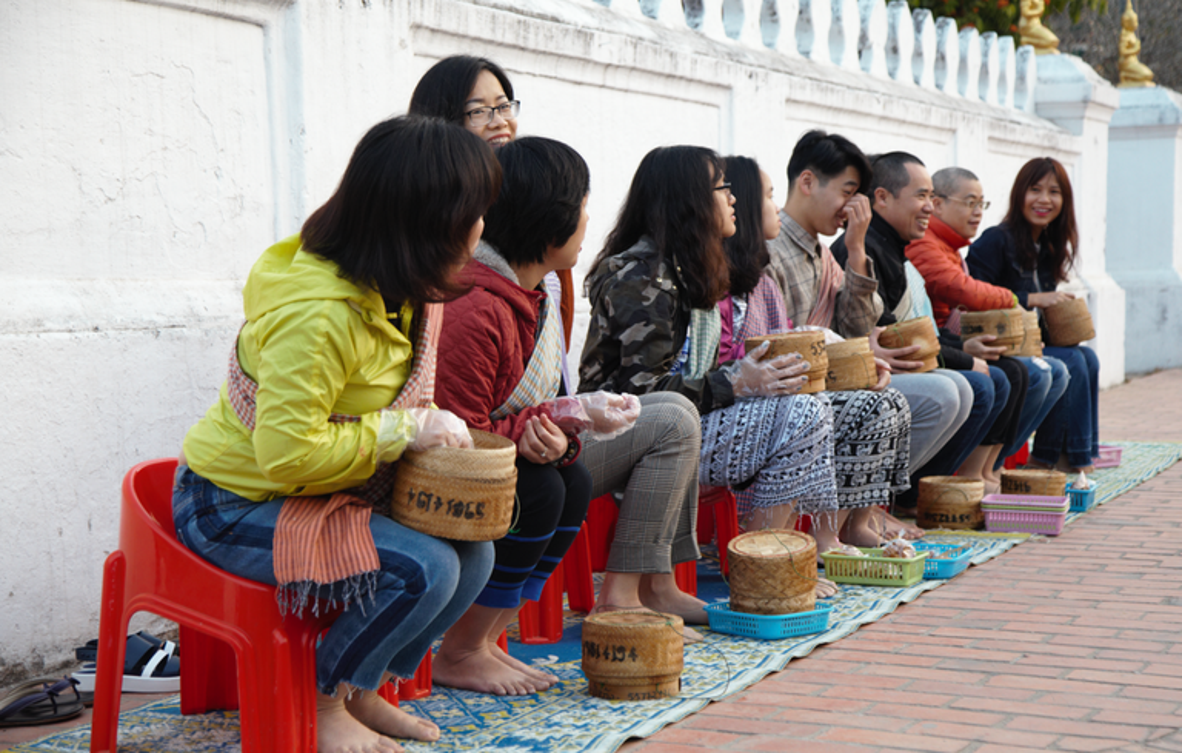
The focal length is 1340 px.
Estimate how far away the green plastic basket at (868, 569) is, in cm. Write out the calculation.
Edges: (824, 564), (924, 570)
Actual size: about 35.7 cm
Size in the image = sqrt((924 - 824)^2 + (570 - 564)^2) = 100 px
Distance = focal length * actual size / size in the image = 1340 * 35.7 / 100 = 478.4 cm
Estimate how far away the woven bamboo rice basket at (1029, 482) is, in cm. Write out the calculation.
Edges: (1000, 480), (1066, 483)
Actual size: about 29.1 cm
Size in the image = sqrt((1066 - 1000)^2 + (483 - 480)^2) = 66 px
Distance = focal length * actual size / size in the image = 1340 * 29.1 / 66 = 590.8 cm
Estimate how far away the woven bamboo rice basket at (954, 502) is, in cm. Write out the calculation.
Edges: (918, 496), (983, 496)
Actual size: about 28.3 cm
Size in the image = 983 - 918 = 65 px
Distance = focal length * actual size / size in the image = 1340 * 28.3 / 65 = 583.4 cm
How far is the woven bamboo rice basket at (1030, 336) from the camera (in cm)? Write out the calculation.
Edges: (1034, 310), (1029, 356)
Actual size: about 22.8 cm
Size in the image = sqrt((1034 - 1029)^2 + (356 - 310)^2) = 46 px
Distance = focal length * actual size / size in the image = 1340 * 22.8 / 46 = 664.2 cm
